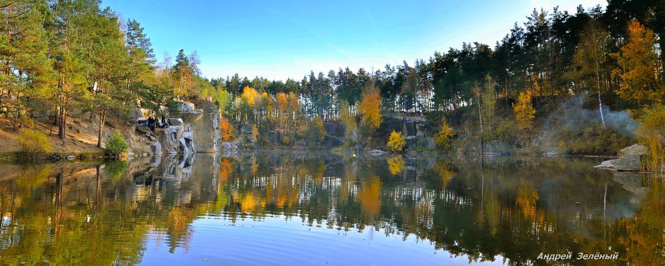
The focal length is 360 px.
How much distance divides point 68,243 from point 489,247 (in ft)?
31.1

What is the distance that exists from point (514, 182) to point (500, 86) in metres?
51.2

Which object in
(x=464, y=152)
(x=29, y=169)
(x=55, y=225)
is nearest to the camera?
(x=55, y=225)

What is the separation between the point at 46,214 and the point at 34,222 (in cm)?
128

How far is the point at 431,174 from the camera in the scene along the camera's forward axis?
2794 cm

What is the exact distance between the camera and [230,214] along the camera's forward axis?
12.1m

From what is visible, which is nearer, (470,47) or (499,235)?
(499,235)

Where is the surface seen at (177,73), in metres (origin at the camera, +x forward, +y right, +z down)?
(71.69, -31.01, -11.82)

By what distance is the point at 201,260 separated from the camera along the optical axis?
23.5 feet

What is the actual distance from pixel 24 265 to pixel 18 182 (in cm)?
1520

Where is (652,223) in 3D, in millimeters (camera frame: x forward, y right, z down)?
(10930, 9770, 2749)

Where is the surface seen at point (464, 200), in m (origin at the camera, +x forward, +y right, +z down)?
(15.44, 5.70, 2.90)

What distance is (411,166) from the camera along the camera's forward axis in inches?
1444

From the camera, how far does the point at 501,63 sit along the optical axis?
66.1 m

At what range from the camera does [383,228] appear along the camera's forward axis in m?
10.6

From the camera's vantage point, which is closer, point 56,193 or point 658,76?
point 56,193

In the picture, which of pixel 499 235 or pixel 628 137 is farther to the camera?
pixel 628 137

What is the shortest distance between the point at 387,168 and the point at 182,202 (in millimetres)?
22703

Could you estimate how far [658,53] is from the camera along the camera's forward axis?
128 feet

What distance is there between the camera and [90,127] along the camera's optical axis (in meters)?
42.9

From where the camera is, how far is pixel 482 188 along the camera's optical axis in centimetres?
1936

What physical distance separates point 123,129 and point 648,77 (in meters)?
63.2

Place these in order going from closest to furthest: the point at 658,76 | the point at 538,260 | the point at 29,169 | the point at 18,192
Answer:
the point at 538,260
the point at 18,192
the point at 29,169
the point at 658,76
